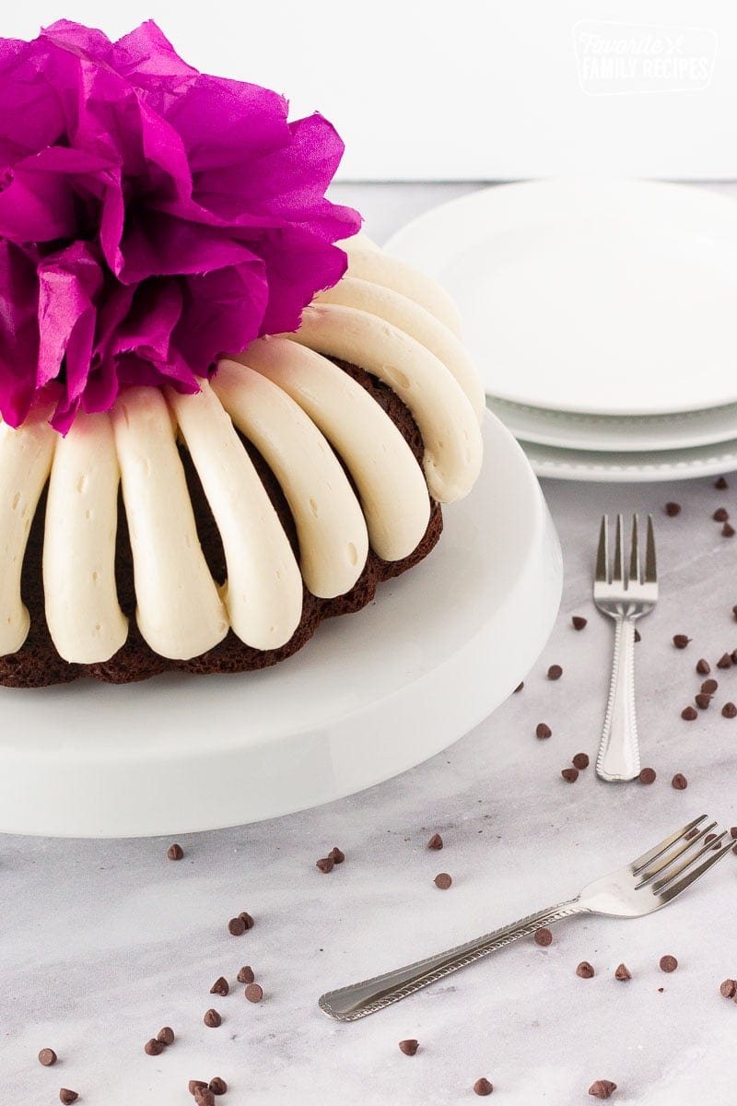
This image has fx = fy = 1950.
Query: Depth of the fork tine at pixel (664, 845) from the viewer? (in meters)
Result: 0.678
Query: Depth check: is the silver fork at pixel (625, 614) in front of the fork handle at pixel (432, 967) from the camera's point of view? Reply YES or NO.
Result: NO
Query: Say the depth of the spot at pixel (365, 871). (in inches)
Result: 26.8
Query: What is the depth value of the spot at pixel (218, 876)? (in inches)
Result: 26.8
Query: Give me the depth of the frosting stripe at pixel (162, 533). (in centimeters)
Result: 59.7
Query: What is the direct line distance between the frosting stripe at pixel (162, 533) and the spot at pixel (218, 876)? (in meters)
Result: 0.145
